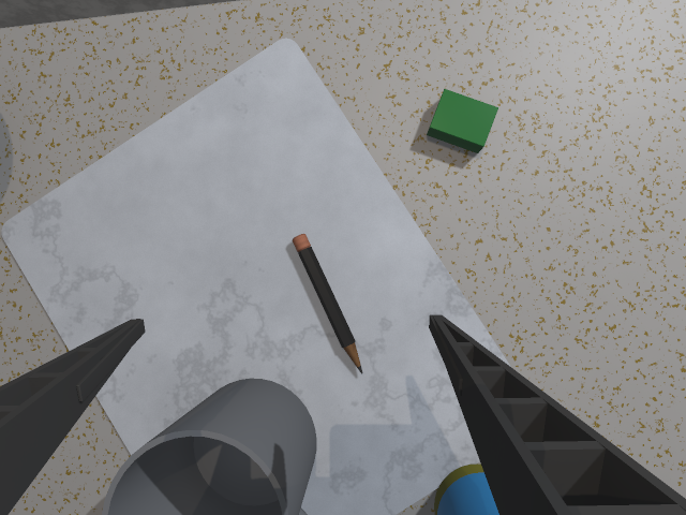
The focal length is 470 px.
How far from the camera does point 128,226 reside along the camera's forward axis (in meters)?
0.35

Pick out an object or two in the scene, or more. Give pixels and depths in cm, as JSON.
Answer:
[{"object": "pencil", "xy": [327, 297], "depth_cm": 32.7}, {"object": "mug", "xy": [220, 466], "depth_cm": 33.2}, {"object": "block", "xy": [462, 121], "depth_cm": 32.1}]

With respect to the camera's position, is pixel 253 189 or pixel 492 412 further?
pixel 253 189

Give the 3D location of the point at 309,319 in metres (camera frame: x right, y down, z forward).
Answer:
(-0.024, 0.045, 0.337)

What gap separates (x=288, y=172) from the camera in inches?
13.49

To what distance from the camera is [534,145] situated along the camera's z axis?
33.6cm

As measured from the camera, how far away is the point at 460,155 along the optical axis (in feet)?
1.11

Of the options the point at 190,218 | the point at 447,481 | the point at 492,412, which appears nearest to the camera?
the point at 492,412

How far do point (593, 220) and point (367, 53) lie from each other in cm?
20.4

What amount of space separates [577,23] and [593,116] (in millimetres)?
69

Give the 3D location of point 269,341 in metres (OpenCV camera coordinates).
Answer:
(-0.053, 0.061, 0.338)

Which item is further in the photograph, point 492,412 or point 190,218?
point 190,218

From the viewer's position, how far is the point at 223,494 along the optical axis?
0.33m

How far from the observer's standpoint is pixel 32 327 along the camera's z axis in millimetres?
350

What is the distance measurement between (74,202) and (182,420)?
7.90 inches

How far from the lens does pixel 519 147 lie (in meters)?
0.34

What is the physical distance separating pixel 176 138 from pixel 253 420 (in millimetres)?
215

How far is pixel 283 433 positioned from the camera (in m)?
0.26
